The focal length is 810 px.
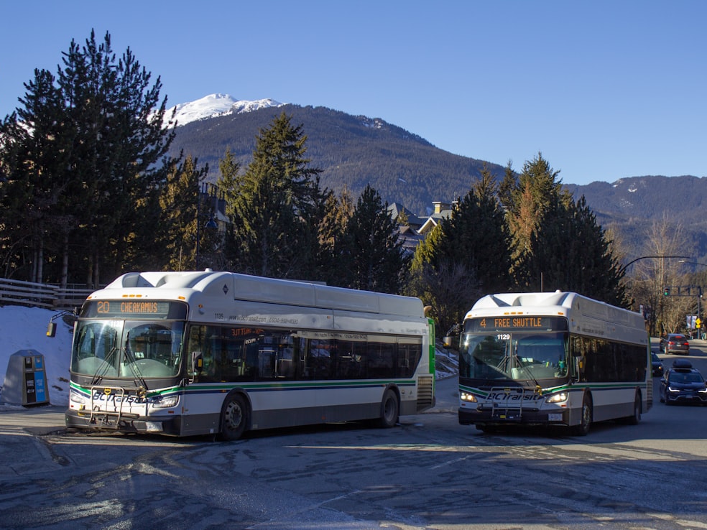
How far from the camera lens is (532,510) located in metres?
8.91

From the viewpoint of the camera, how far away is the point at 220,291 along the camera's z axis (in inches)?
578

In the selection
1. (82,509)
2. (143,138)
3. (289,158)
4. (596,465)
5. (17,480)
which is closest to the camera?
(82,509)

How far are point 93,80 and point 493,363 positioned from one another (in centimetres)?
2480

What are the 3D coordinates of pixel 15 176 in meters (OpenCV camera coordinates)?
(-12.87, -3.38, 30.67)

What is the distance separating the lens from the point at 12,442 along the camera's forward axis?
12.8m

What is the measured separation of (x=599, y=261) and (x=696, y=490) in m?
48.3

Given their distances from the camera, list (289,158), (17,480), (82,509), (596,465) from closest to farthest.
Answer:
1. (82,509)
2. (17,480)
3. (596,465)
4. (289,158)

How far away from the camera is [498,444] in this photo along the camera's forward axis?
15851 millimetres

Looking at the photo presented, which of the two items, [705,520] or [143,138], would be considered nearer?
[705,520]

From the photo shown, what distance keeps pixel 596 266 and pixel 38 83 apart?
39.6m

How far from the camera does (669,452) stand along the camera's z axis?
1535 cm

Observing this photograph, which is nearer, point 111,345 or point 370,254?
point 111,345

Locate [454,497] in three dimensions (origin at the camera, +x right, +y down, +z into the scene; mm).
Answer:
(1212, 2790, 9672)

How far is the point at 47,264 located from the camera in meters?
36.2

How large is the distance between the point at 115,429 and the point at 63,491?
15.0 ft

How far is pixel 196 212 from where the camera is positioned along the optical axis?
1518 inches

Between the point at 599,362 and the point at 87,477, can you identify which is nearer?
the point at 87,477

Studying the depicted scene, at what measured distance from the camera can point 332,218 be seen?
56.7 metres

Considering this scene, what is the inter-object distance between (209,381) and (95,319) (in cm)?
238

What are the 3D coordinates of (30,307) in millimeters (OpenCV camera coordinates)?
(-11672, 1545, 29125)

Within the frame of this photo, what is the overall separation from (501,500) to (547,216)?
56.2 metres

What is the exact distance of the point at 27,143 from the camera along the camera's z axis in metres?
31.4
